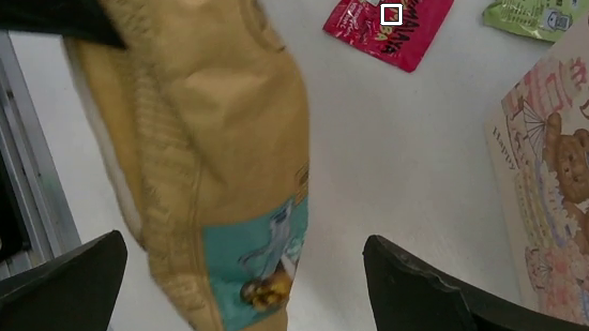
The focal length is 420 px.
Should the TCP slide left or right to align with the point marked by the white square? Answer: Right
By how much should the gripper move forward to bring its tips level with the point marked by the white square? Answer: Approximately 32.7 centimeters
